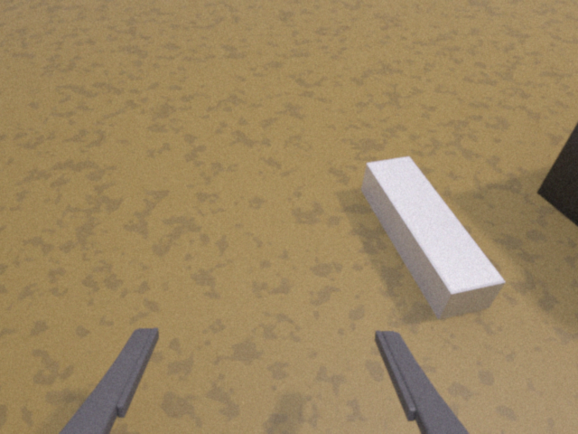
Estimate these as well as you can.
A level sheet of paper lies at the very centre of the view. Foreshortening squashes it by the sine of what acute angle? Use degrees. 45
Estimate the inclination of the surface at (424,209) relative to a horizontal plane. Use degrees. 0
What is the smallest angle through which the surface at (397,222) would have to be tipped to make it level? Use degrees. 90
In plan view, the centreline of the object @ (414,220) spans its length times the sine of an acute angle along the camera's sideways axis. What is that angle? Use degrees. 19
